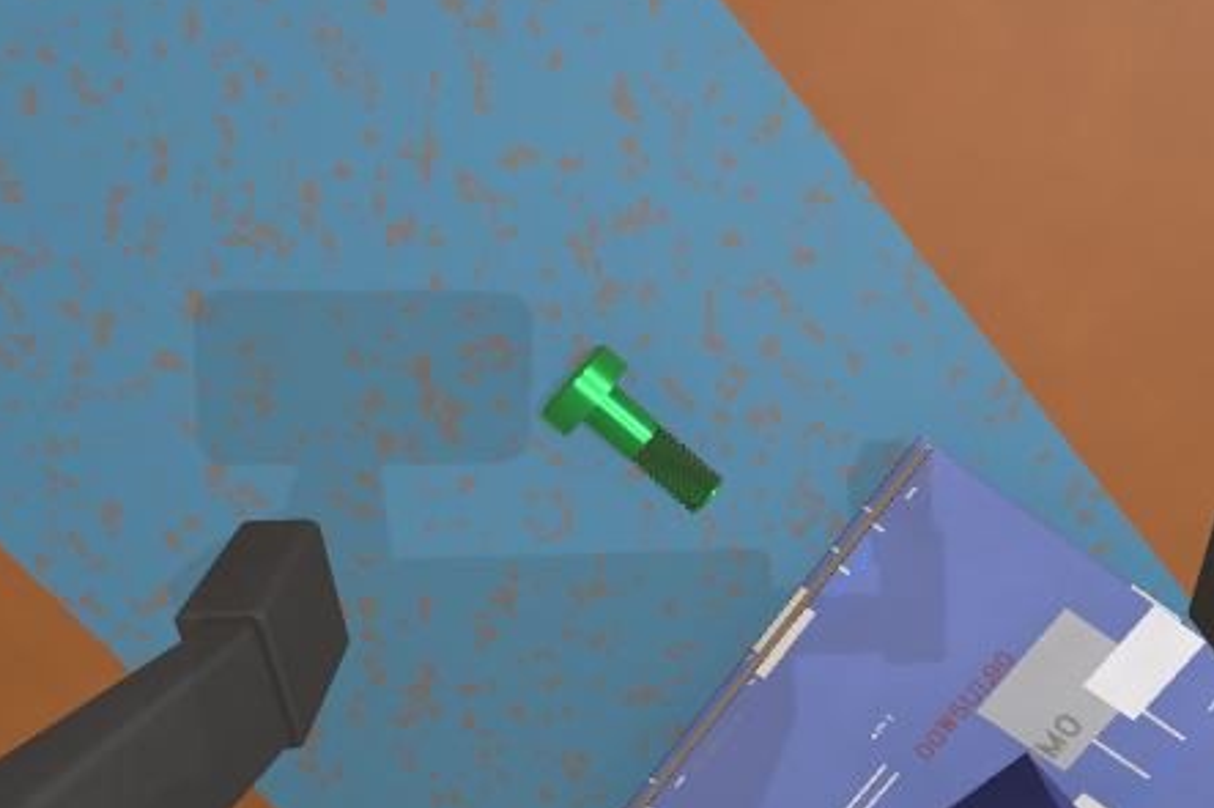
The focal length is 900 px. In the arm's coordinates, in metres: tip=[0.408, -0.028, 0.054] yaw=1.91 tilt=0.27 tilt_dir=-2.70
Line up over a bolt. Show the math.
Bolt: at (628, 428)
Going straight down, the gripper lands at: (739, 383)
Gap right in the picture ≈ -0.025 m
Gap up in the picture ≈ -0.006 m
Picture right, in the arm's axes = (cos(yaw), sin(yaw)) = (cos(1.91), sin(1.91)) = (-0.333, 0.943)
Picture up, in the arm's axes = (-sin(yaw), cos(yaw)) = (-0.943, -0.333)
Move = gap right * picture right + gap up * picture up = -0.025 * (-0.333, 0.943) + (-0.006) * (-0.943, -0.333) = (0.014, -0.022) m
New position = tip + move = (0.408, -0.028) + (0.014, -0.022) = (0.422, -0.050) m
Distance to move = sqrt(0.014^2 + (-0.022)^2) = 0.026 m
Lined up already (within 0.02 m)? 0.026 >= 0.02, so no
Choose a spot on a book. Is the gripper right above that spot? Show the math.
Book: at (979, 683)
Going straight down, the gripper lands at: (739, 383)
Gap right in the picture ≈ 0.059 m
Gap up in the picture ≈ -0.076 m
Picture right, in the arm's axes = (cos(yaw), sin(yaw)) = (cos(1.91), sin(1.91)) = (-0.333, 0.943)
Picture up, in the arm's axes = (-sin(yaw), cos(yaw)) = (-0.943, -0.333)
Move = gap right * picture right + gap up * picture up = 0.059 * (-0.333, 0.943) + (-0.076) * (-0.943, -0.333) = (0.052, 0.081) m
New position = tip + move = (0.408, -0.028) + (0.052, 0.081) = (0.460, 0.053) m
Distance to move = sqrt(0.052^2 + 0.081^2) = 0.096 m
Lined up (within 0.02 m)? 0.096 >= 0.02, so no
